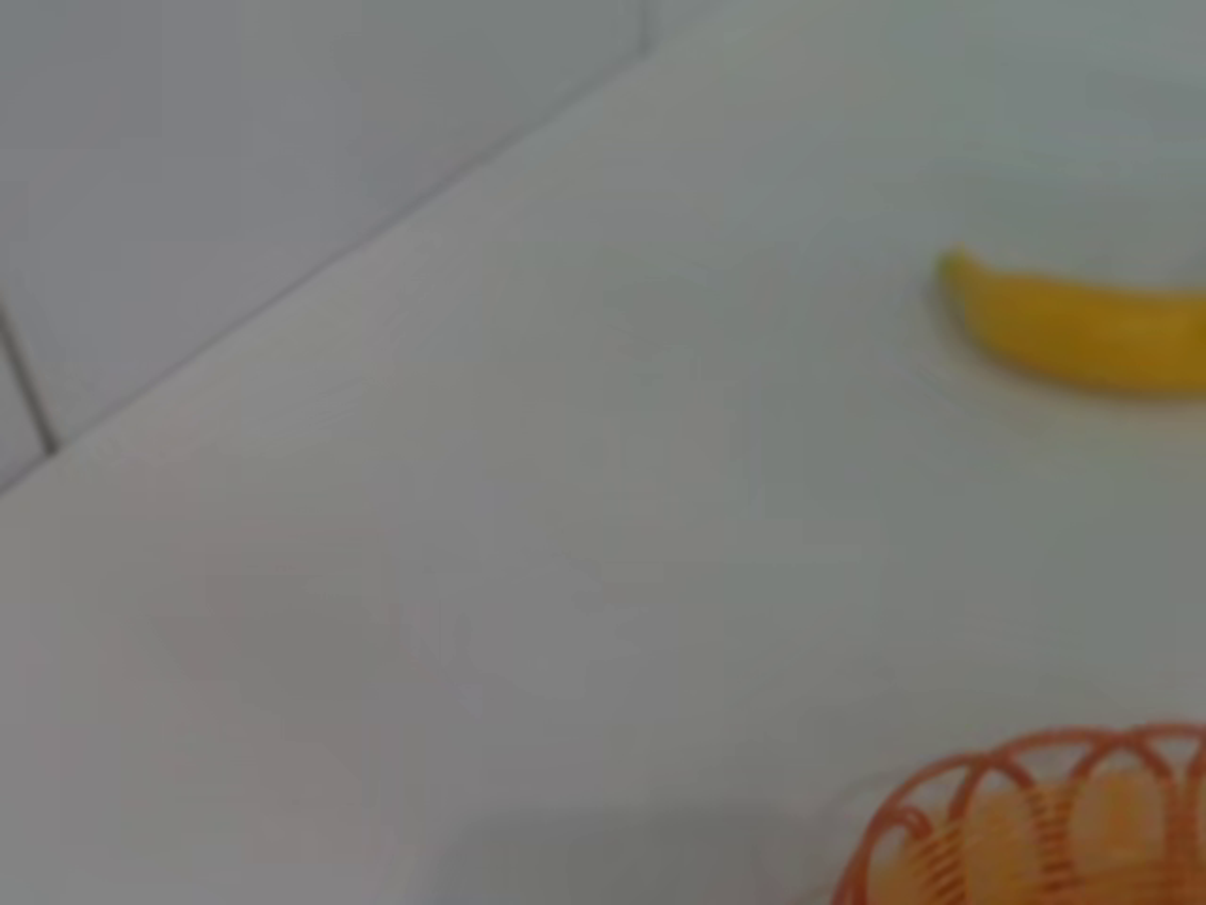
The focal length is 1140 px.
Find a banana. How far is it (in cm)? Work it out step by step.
Location: (1093, 330)
Opposite edges: (1062, 383), (1079, 281)
Apparent size = √((1079 − 1062)² + (383 − 281)²) = 103 px
True size ≈ 3.9 cm
Depth = focal length × true size ÷ apparent size = 1140 × 3.9 ÷ 103 = 43.2 cm
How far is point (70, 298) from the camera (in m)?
0.412
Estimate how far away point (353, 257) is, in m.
0.514
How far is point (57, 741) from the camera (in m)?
0.336
